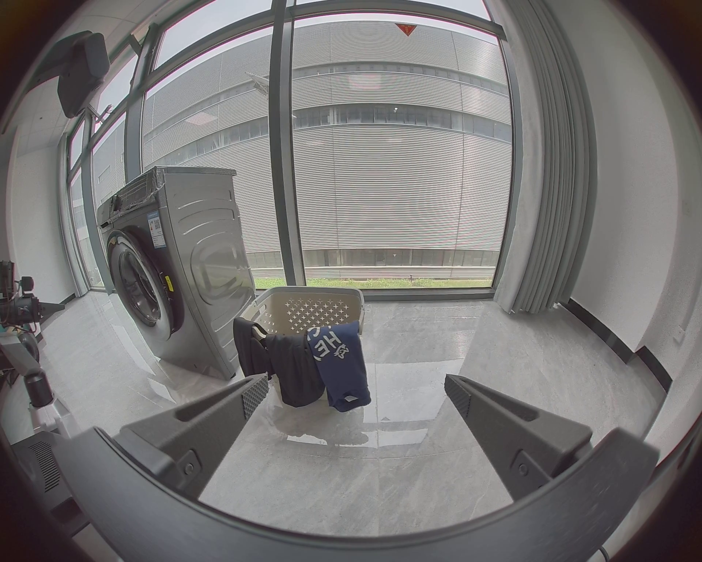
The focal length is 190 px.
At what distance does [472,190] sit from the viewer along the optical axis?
1019 mm

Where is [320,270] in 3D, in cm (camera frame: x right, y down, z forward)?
(-21.2, -7.3, 130.3)

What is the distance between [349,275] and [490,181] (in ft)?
3.767

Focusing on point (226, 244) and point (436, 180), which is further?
point (436, 180)

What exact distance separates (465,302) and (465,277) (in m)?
0.190

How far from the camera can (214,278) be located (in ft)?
2.051

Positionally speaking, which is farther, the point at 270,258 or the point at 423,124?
the point at 270,258

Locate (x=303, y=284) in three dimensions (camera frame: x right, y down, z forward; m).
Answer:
(-0.337, 0.029, 1.328)

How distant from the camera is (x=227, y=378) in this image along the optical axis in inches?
26.07

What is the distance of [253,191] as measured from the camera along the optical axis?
3.512ft

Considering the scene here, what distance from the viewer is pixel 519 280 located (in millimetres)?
925

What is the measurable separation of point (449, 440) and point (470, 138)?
4.949 feet

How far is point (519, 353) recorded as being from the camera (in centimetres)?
73.7

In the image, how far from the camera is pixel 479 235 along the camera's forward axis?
1143mm

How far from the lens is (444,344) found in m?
0.874

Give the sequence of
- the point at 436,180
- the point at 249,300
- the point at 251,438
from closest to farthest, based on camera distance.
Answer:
the point at 251,438 → the point at 249,300 → the point at 436,180

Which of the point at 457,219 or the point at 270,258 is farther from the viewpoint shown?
the point at 270,258

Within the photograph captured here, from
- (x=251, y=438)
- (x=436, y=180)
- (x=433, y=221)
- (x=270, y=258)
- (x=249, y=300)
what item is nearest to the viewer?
(x=251, y=438)

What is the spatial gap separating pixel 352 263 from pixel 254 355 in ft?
2.937

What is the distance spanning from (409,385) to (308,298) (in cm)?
53.0

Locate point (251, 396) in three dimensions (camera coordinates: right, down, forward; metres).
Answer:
(-0.055, 0.063, 0.087)

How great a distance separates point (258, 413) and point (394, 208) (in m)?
1.233

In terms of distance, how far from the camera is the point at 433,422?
1.721 ft
